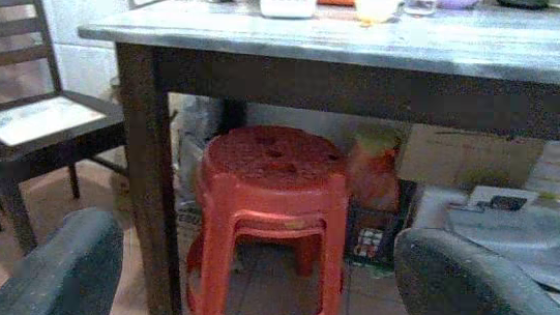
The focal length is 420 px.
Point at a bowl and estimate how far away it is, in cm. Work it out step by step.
Location: (377, 4)
Edge pixels: (355, 5), (399, 5)
Span in the image = 399 − 355 = 44 px
Actual span ≈ 7.0 cm
Depth = focal length × actual span / span in the image = 420 × 7.0 / 44 = 66.8 cm
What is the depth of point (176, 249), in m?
0.945
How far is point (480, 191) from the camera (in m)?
1.020
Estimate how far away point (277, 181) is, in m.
0.766
